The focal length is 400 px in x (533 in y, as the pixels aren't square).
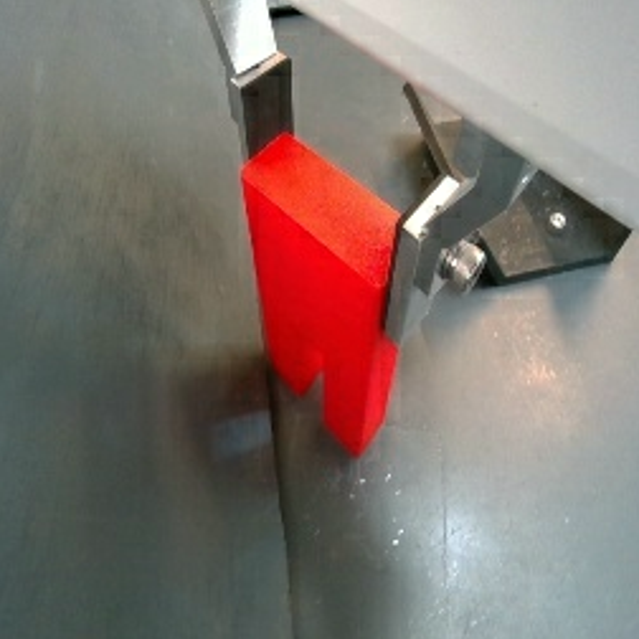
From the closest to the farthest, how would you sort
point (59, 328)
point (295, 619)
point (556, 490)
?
point (59, 328), point (295, 619), point (556, 490)

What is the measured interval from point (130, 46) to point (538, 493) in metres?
0.299

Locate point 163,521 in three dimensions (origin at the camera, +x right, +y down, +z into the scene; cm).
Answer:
(-5.4, 5.3, 13.6)

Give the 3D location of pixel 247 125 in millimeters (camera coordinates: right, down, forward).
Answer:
(-26, -52, 141)

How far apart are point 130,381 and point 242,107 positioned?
8.7cm

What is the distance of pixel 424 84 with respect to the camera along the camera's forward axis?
7.6cm

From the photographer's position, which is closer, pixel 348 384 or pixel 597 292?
pixel 348 384

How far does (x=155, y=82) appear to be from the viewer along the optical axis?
0.246 m

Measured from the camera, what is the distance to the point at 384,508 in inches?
7.34

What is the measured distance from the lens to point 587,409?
8.18 inches

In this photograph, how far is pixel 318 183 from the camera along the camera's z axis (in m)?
0.140

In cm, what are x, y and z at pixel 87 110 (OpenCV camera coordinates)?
(-11.6, -7.9, 19.4)

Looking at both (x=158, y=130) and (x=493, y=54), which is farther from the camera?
(x=158, y=130)

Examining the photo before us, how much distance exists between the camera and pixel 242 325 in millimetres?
209

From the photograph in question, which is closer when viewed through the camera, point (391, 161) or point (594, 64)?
point (594, 64)

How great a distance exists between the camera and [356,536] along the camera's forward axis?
0.593ft

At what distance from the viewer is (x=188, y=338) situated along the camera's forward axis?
0.179 meters

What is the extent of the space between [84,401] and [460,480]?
0.164 metres

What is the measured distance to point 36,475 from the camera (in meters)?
0.116

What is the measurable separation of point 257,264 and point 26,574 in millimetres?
108

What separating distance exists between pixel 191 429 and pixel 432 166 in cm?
22.7

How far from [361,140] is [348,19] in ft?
0.780

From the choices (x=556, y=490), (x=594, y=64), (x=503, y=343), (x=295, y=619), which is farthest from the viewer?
(x=503, y=343)
